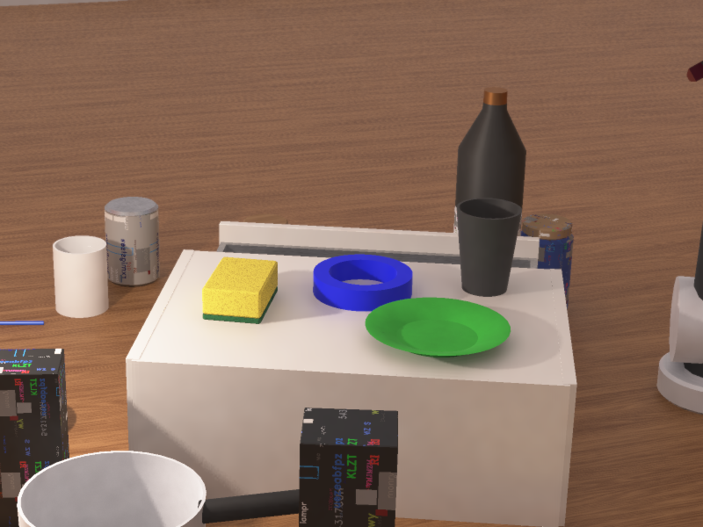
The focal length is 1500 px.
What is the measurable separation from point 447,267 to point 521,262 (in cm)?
17.4

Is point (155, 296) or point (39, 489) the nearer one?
point (39, 489)

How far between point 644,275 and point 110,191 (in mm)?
881

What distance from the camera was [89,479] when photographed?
144.4 cm

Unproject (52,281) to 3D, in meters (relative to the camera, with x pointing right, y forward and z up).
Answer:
(-0.418, 2.096, -0.025)

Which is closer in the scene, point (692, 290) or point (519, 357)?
point (519, 357)

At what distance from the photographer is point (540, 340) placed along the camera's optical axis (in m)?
1.559

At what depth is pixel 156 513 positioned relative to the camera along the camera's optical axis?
1459 millimetres

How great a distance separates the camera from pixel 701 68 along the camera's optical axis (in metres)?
1.892

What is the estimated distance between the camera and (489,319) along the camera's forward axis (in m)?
1.575

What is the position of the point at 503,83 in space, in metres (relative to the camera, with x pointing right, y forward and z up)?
(0.324, 3.205, 0.385)

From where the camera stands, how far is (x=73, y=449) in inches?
64.72

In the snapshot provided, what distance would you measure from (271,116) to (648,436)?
1.391 metres

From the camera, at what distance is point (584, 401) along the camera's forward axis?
1784mm

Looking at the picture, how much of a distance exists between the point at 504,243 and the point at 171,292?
37.0cm

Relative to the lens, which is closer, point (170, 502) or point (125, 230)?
point (170, 502)

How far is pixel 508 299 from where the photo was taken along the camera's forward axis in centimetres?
165.9
